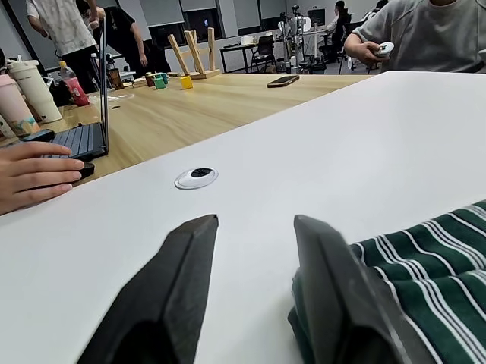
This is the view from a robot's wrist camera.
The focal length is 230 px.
Pick the nearer of the pale lidded tumbler at (34, 87) and the pink tumbler at (12, 110). I'd say the pink tumbler.
Are the camera and the spot at pixel (275, 324) less than 7.1 centimeters apart? (Y/N) N
How far is the spot at pixel (81, 169) from where the picture was taken (centimeters)? A rough figure will do. The depth is 36 centimeters.
Camera-to-spot at pixel (46, 276) range (centimeters)? A rough figure will do. Roughly 20 centimeters from the viewpoint.
Nearer to camera: the spot at pixel (391, 297), or the spot at pixel (436, 231)? The spot at pixel (391, 297) is the nearer one.
Is it the case that the spot at pixel (423, 279) lies farther from the camera than the spot at pixel (85, 347)? (Y/N) Y
